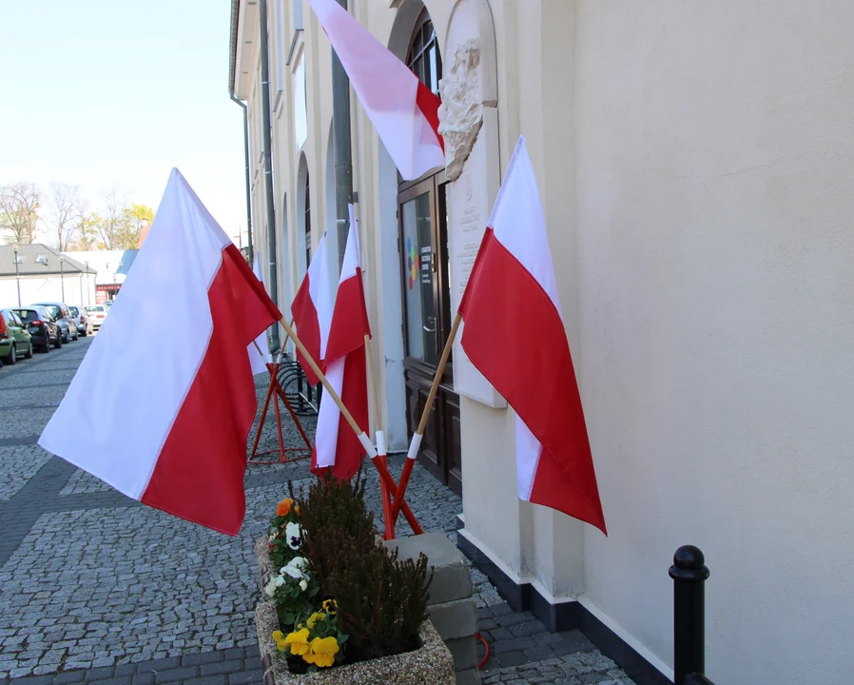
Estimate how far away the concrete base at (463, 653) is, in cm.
328.9
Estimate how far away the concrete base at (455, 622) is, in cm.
324.4
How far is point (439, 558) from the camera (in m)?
3.258
